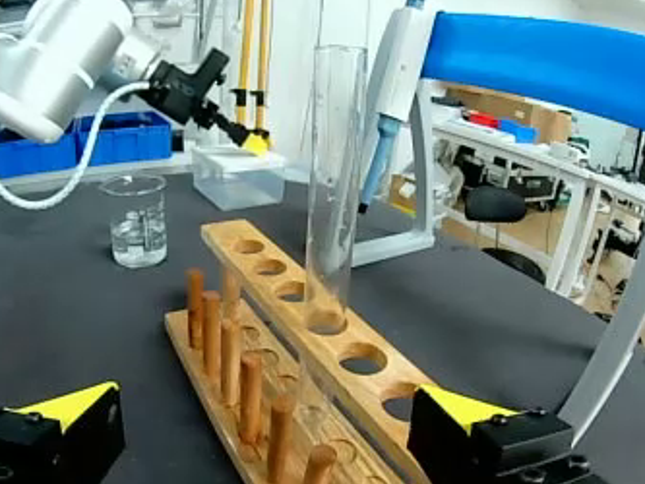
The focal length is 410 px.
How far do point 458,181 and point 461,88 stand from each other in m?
0.832

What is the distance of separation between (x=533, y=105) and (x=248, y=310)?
3.105 m

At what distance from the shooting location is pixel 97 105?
6.228ft

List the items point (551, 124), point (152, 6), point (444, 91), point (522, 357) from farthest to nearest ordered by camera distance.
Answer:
point (444, 91) > point (551, 124) > point (152, 6) > point (522, 357)

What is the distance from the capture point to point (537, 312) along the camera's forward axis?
14.86 inches

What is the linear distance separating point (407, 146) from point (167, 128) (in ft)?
7.182

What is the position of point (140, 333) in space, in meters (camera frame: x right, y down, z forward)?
(-0.142, 0.073, 0.293)

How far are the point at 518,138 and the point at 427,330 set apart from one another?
6.416 ft

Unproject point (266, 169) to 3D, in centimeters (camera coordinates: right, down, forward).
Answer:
(-7.8, -10.2, 56.4)

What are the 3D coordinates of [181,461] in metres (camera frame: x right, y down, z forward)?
(-0.076, 0.124, 0.195)

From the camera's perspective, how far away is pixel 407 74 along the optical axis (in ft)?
1.057

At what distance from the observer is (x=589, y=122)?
469.6 centimetres

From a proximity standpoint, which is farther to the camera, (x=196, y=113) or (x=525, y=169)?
(x=525, y=169)

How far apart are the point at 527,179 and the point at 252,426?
3490mm

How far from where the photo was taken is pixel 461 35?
302 mm

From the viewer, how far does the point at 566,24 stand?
0.227 meters

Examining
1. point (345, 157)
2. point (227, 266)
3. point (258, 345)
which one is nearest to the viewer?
point (345, 157)

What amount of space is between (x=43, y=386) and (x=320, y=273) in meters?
0.212

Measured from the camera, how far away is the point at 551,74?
241 mm

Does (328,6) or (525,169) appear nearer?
(328,6)

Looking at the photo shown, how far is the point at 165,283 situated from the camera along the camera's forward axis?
1.198ft

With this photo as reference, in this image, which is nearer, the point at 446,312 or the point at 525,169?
the point at 446,312

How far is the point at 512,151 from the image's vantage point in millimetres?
1715
